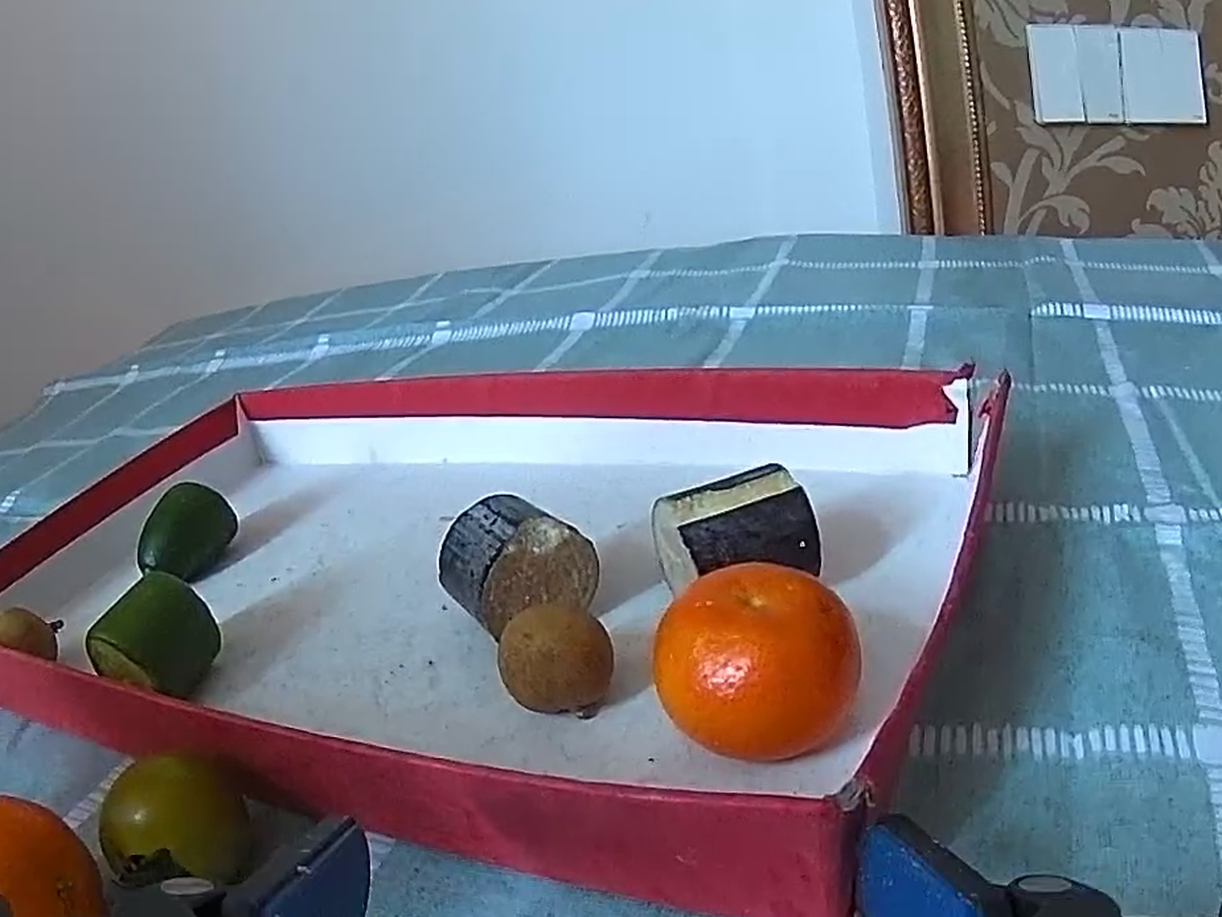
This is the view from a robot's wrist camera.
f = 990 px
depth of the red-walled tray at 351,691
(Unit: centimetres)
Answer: roughly 26.1 cm
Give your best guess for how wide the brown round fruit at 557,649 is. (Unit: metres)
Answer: roughly 0.027 m
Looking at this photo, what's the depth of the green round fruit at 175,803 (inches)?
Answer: roughly 7.6 in
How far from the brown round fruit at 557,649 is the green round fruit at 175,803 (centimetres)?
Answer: roughly 9.3 cm
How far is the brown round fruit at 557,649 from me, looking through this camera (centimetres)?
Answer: roughly 22.8 cm
